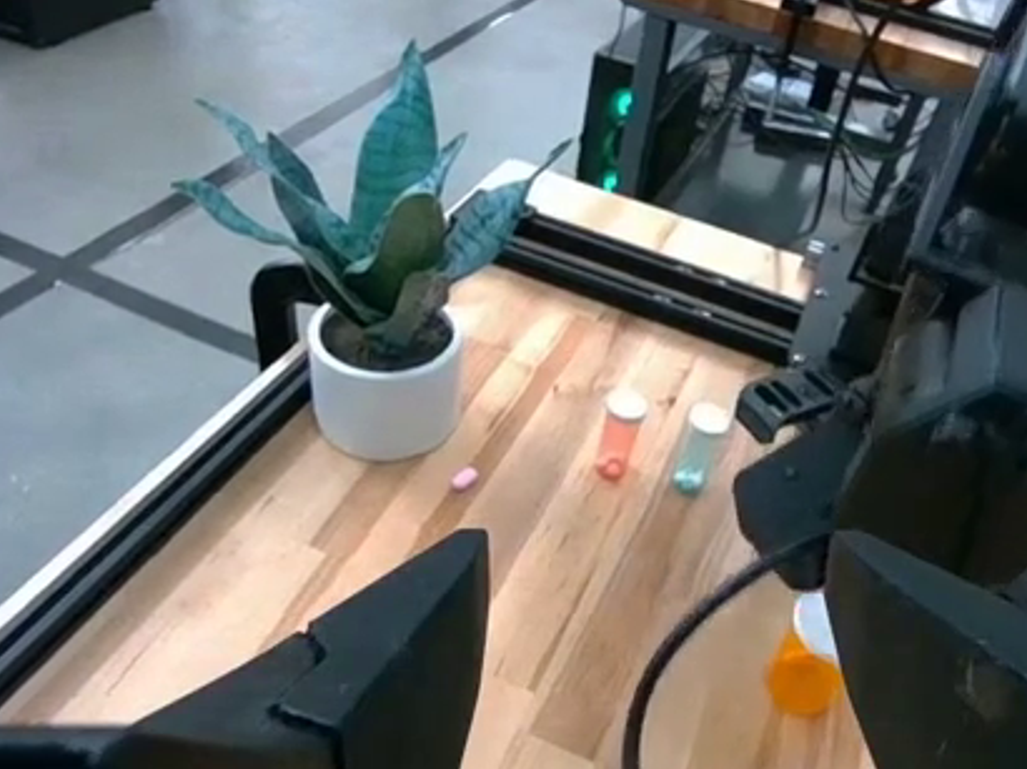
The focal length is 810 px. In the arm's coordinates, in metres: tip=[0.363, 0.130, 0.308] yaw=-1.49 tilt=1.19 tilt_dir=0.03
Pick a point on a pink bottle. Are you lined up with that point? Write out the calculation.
Pink bottle: pixel (622, 437)
Spot straight below the gripper: below the image
Offset right in the image ≈ 0.043 m
Offset up in the image ≈ 0.328 m
Image right, in the arm's axes = (cos(yaw), sin(yaw)) = (cos(-1.49), sin(-1.49)) = (0.081, -0.997)
Image up, in the arm's axes = (-sin(yaw), cos(yaw)) = (0.997, 0.081)
Move = offset right × image right + offset up × image up = 0.043 × (0.081, -0.997) + 0.328 × (0.997, 0.081) = (0.330, -0.016) m
Target = tip + move = (0.363, 0.130) + (0.330, -0.016) = (0.693, 0.114) m
Distance to move = √(0.330² + (-0.016)²) = 0.330 m
Lined up (within 0.02 m)? 0.330 ≥ 0.02, so no
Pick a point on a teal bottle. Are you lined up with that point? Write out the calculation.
Teal bottle: pixel (702, 452)
Spot straight below the gripper: below the image
Offset right in the image ≈ 0.098 m
Offset up in the image ≈ 0.328 m
Image right, in the arm's axes = (cos(yaw), sin(yaw)) = (cos(-1.49), sin(-1.49)) = (0.081, -0.997)
Image up, in the arm's axes = (-sin(yaw), cos(yaw)) = (0.997, 0.081)
Move = offset right × image right + offset up × image up = 0.098 × (0.081, -0.997) + 0.328 × (0.997, 0.081) = (0.335, -0.071) m
Target = tip + move = (0.363, 0.130) + (0.335, -0.071) = (0.698, 0.059) m
Distance to move = √(0.335² + (-0.071)²) = 0.342 m
Lined up (within 0.02 m)? 0.342 ≥ 0.02, so no
